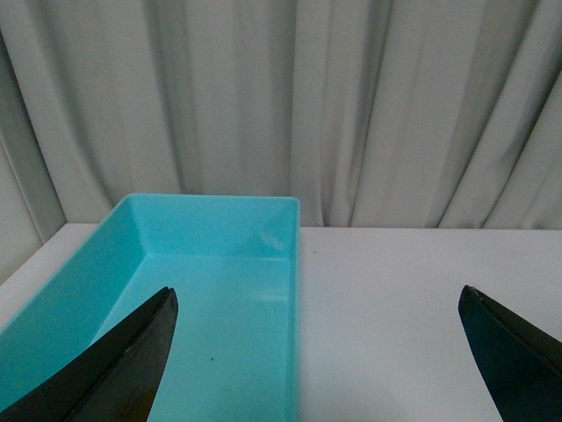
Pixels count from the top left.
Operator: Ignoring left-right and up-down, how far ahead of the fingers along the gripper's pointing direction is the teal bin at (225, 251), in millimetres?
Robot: The teal bin at (225, 251) is 354 millimetres ahead.
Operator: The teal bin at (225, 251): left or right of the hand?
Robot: Confirmed: left.
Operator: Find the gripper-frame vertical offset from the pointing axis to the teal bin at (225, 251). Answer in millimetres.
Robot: Move 240 millimetres down.
